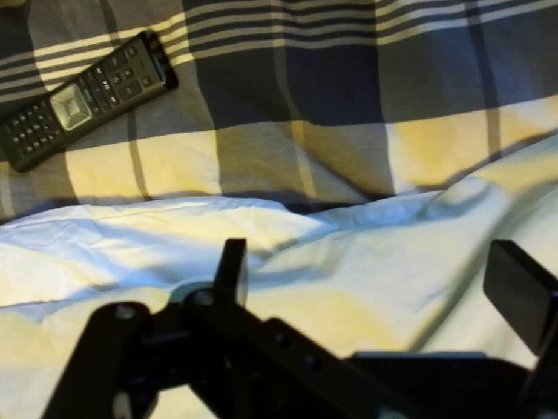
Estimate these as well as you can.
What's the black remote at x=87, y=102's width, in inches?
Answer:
1.8 in
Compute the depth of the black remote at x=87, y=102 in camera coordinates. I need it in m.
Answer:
0.389 m
